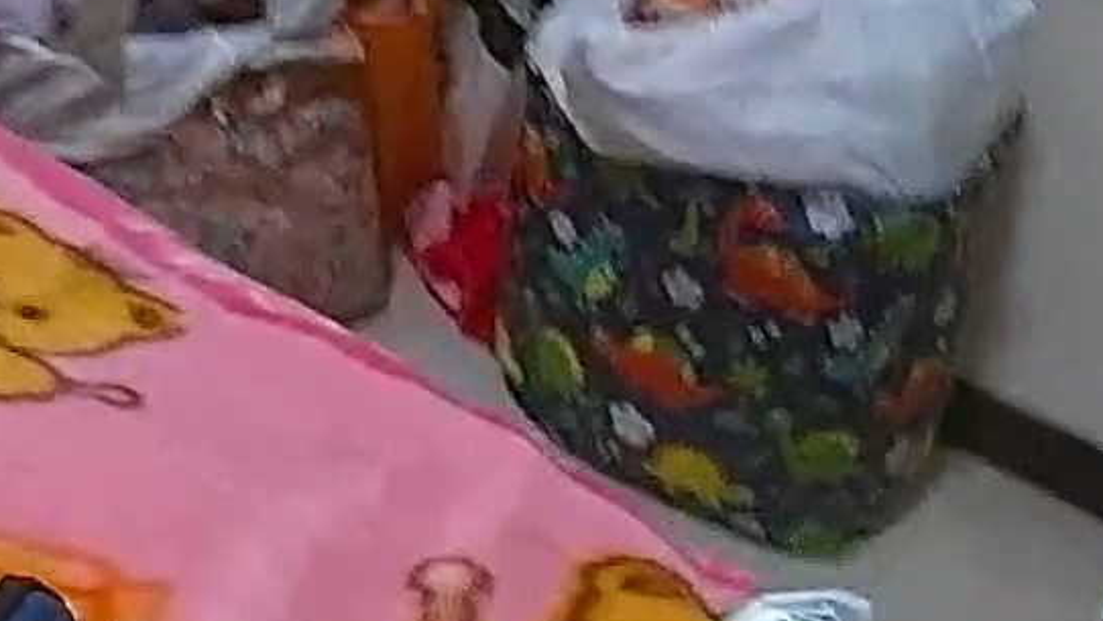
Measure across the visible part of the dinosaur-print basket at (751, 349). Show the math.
Physical size ≈ 50.0 cm
Edge pixels: (505, 291), (957, 351)
Size in pixels = √((957 - 505)² + (351 - 291)²) = 456 px
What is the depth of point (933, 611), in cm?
131.3
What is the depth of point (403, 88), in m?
1.640
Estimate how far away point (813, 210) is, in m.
1.149
